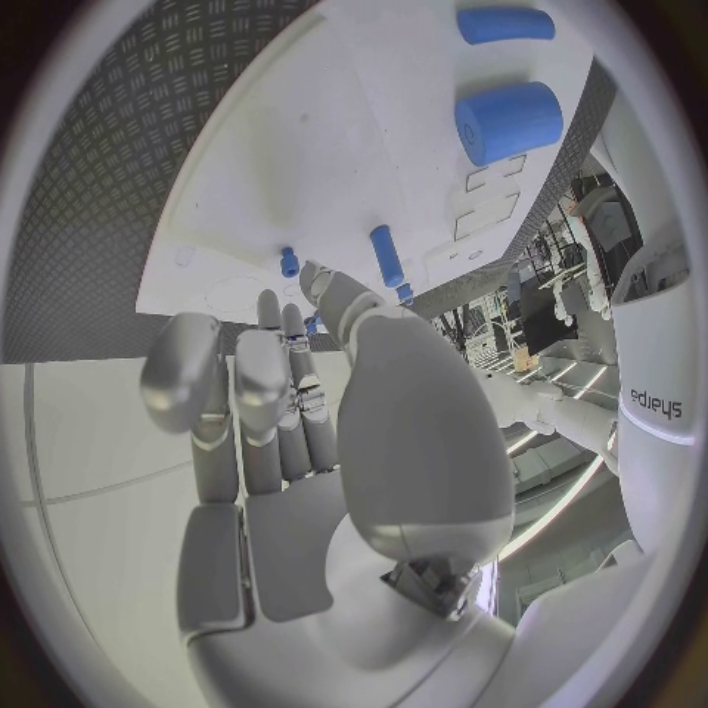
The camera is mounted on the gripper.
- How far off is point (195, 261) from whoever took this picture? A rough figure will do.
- About 12 centimeters.
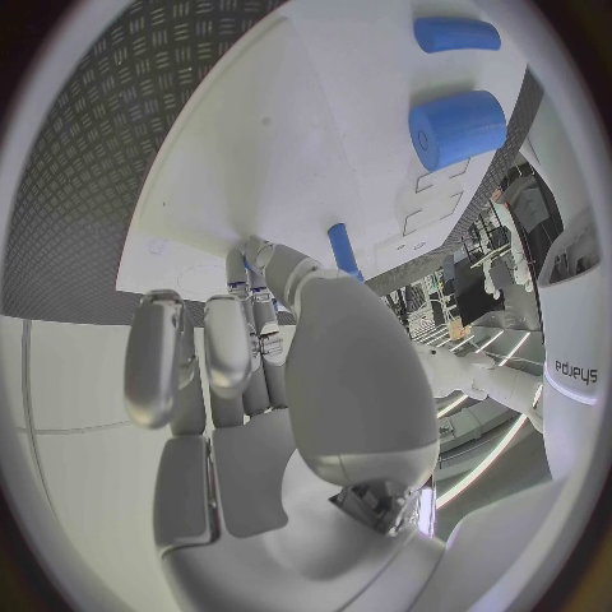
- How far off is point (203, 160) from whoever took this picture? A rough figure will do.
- About 7 centimeters.
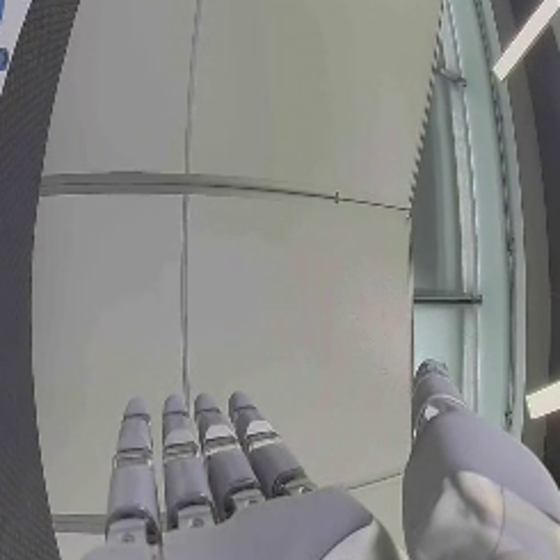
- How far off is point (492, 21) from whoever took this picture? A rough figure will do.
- About 140 centimeters.
